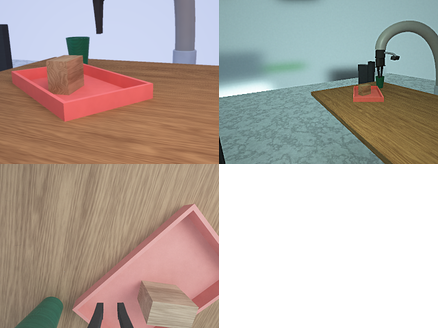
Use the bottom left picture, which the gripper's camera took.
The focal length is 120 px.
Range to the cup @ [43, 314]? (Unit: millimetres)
About 220 mm.
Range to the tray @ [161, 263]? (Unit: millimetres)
About 260 mm.
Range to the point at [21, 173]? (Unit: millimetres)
About 220 mm.
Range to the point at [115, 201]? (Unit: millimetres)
About 233 mm.
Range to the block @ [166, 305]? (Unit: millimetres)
About 202 mm.
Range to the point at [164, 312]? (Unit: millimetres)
About 205 mm.
